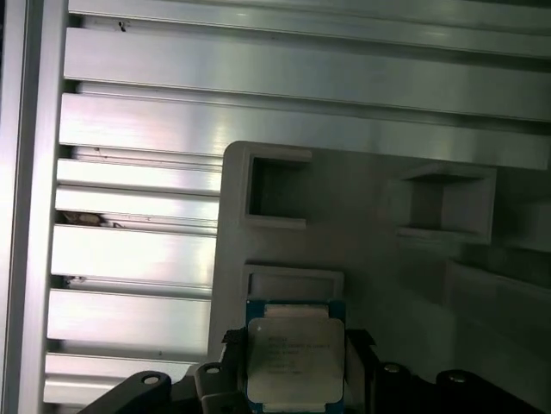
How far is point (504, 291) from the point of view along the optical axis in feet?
0.526

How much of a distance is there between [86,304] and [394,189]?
0.201 meters

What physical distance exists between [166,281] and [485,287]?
17.9 centimetres

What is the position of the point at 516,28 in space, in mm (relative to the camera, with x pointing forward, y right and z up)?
(212, 152, 115)

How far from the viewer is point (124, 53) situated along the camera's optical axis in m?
0.205

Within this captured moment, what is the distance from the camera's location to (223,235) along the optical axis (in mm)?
203

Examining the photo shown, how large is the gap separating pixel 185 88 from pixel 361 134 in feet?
0.363

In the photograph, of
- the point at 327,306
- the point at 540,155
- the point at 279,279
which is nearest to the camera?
the point at 327,306

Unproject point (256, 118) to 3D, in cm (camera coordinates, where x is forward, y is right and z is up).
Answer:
(20.8, -1.1, 5.6)

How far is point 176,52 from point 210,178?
79 mm

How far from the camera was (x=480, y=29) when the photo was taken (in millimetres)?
212

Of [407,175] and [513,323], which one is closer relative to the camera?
[513,323]

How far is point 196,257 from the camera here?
209 mm

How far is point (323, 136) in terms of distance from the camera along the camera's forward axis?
209 mm

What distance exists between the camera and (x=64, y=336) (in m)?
0.208

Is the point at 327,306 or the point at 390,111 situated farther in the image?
the point at 390,111

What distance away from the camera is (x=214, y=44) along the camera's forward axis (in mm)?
206
